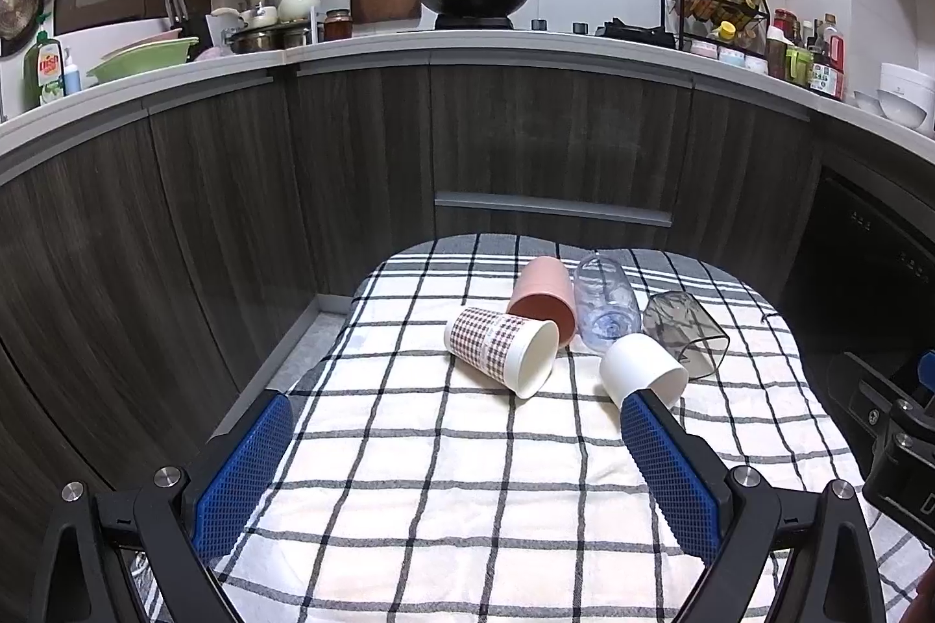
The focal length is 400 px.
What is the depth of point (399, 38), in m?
0.746
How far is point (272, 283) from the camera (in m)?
0.949
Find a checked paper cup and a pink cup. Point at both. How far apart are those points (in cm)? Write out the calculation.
Checked paper cup: at (513, 350), depth ≈ 32.5 cm
Pink cup: at (542, 294), depth ≈ 37.6 cm
Offset in the image plane ≈ 5.7 cm
Depth offset = 37.6 − 32.5 = 5.1 cm
Straight-line distance = √(offset in the image plane² + depth offset²) = √(5.7² + 5.1²) = 7.6 cm
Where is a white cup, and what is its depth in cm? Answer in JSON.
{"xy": [636, 361], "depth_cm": 30.7}
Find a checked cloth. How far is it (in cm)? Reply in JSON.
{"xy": [437, 525], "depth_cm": 24.3}
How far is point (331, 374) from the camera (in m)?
0.377
